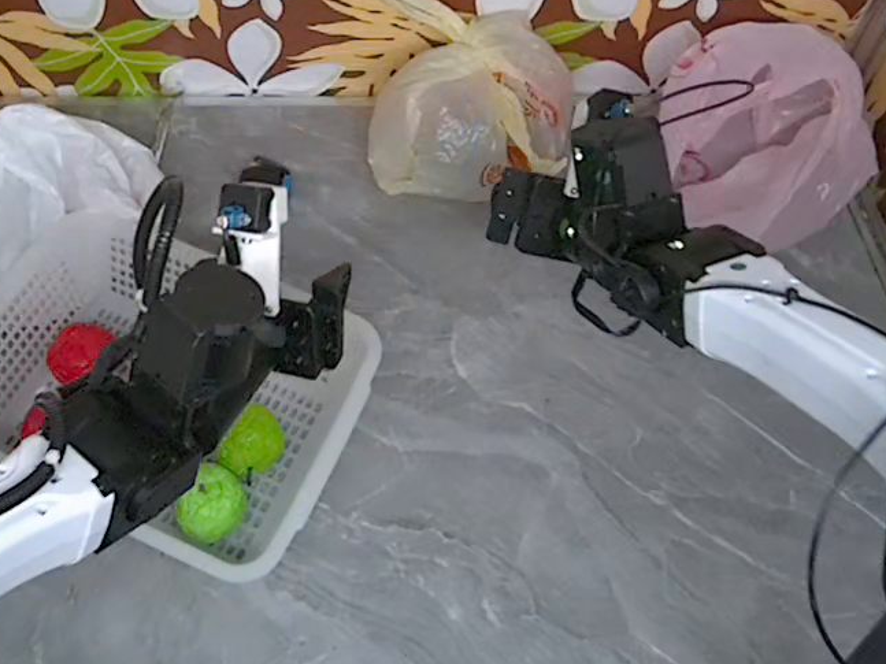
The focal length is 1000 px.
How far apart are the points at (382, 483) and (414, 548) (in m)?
0.065
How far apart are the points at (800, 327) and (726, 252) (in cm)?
9.3
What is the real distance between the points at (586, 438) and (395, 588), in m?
0.236
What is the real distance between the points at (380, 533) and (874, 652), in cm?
41.6
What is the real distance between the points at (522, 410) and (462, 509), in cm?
12.4
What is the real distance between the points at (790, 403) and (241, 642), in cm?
48.8
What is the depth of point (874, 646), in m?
0.570
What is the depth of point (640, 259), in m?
0.688
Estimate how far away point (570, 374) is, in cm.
100.0
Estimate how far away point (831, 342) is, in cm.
55.5
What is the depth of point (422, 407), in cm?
97.9
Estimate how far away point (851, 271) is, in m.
1.090
